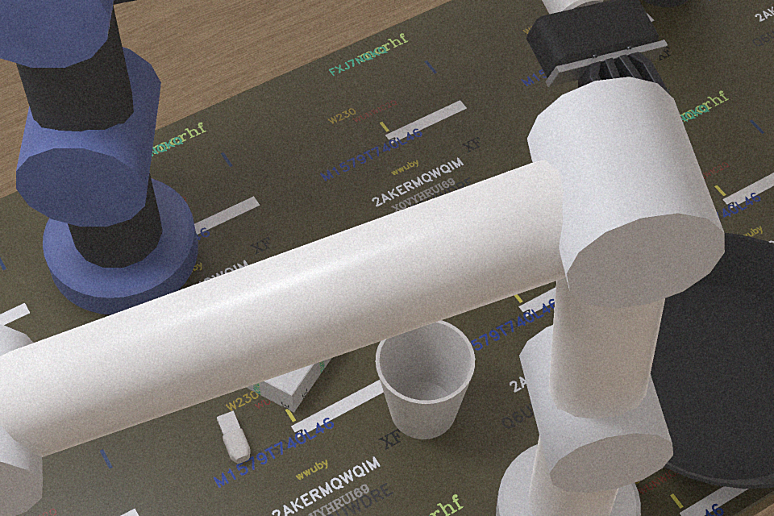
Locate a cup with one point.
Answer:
(425, 377)

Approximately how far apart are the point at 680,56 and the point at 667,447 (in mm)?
575

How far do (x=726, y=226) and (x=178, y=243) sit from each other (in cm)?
48.8

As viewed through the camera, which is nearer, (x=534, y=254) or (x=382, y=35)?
(x=534, y=254)

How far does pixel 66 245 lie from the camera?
1.18m

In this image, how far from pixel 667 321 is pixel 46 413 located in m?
0.60

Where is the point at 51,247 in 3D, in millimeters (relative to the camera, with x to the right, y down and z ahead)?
(-289, -9, 1180)

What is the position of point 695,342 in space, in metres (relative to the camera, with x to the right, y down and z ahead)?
(0.261, 0.071, 1.160)

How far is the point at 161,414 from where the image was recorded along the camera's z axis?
0.77 m

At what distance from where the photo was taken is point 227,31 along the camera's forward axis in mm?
2672

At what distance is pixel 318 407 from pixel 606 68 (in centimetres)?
36.0

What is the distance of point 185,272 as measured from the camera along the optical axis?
1188 millimetres

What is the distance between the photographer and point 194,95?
2.58 metres

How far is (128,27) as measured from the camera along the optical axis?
267.8cm

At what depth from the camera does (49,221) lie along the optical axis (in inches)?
47.11

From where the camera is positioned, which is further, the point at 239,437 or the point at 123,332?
the point at 239,437

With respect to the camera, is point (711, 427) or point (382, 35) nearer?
point (711, 427)

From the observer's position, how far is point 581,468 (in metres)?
0.89
